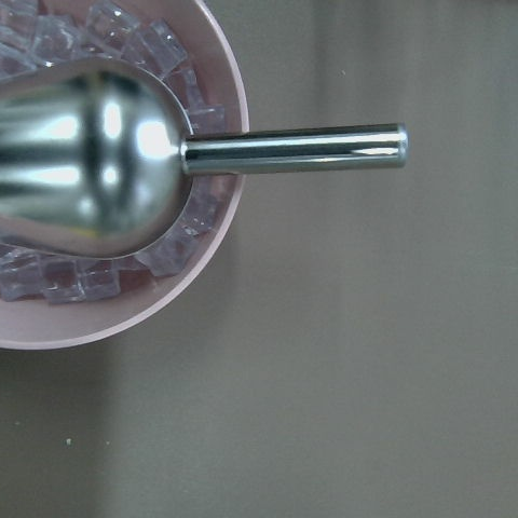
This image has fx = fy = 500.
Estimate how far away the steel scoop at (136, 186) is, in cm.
23.0
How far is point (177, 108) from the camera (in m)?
0.231
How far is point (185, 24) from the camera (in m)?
0.253
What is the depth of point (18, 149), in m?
0.221
